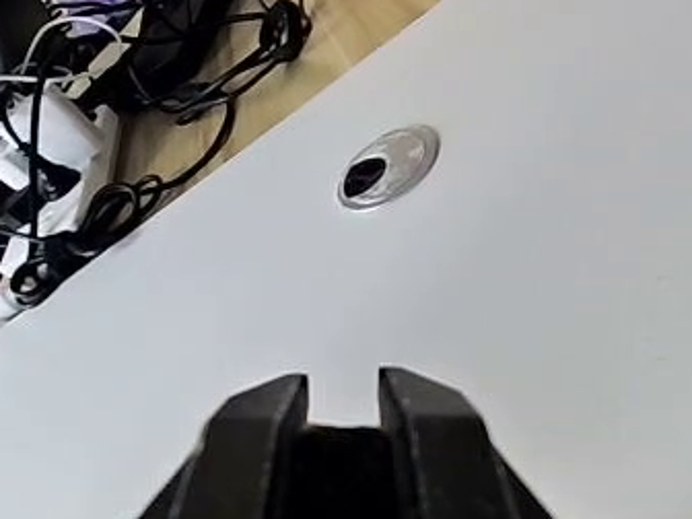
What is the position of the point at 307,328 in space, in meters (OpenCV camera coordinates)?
(-0.018, 0.033, 0.291)

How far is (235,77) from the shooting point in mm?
569

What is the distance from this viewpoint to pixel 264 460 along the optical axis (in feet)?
0.230

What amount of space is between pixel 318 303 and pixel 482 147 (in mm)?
109

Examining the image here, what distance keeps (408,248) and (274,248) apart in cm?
9.1

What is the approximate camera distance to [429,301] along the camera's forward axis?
0.852 ft

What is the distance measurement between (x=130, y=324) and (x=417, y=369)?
216 millimetres

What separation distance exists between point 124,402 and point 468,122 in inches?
9.17

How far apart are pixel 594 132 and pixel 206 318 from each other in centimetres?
21.1

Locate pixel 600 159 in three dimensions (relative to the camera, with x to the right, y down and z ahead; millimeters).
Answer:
(103, -39, 262)

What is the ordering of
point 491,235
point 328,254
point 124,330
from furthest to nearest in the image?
point 124,330 > point 328,254 > point 491,235

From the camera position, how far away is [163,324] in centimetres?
36.2

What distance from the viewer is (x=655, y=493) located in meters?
0.165

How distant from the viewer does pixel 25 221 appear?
555 millimetres

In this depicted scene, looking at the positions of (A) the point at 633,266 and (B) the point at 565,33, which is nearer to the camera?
(A) the point at 633,266

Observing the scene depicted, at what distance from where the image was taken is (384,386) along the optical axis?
96 millimetres

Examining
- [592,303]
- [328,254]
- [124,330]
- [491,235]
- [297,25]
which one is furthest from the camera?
[297,25]

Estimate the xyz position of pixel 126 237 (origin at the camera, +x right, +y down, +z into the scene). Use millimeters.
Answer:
(-162, -15, 468)

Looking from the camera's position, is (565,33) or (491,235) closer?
(491,235)

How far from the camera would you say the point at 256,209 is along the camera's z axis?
15.38 inches

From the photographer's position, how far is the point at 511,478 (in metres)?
0.069

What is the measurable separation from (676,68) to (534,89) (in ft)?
0.208

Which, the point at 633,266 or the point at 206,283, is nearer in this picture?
the point at 633,266
